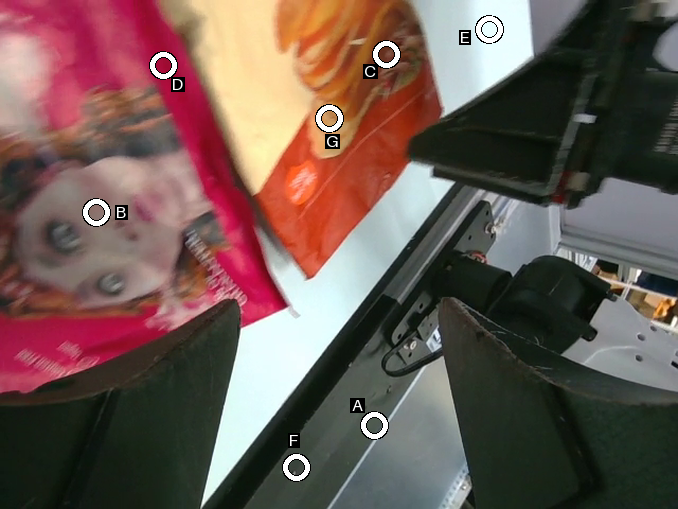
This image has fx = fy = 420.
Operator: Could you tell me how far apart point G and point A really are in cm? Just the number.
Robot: 34
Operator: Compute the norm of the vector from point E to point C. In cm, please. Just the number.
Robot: 20
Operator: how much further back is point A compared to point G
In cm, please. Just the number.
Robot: 21
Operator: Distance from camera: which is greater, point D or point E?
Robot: point E
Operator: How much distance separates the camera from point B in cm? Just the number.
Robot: 15
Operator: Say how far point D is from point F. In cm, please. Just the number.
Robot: 35
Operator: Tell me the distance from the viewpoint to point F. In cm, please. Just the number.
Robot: 38
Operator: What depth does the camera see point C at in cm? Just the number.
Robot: 26
